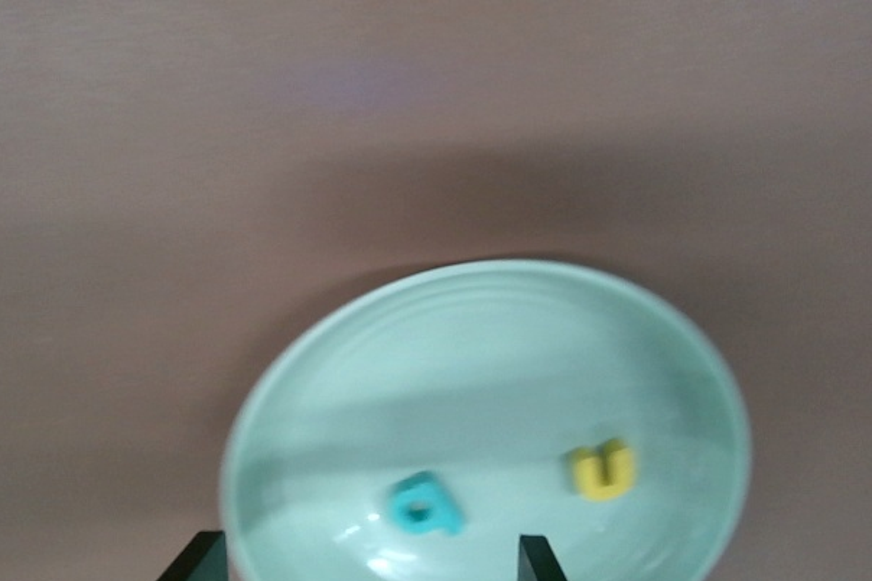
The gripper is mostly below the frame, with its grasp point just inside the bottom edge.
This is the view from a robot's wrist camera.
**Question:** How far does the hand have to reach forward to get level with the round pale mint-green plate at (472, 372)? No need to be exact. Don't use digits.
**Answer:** Fifty-four millimetres

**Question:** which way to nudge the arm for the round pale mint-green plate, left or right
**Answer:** Right

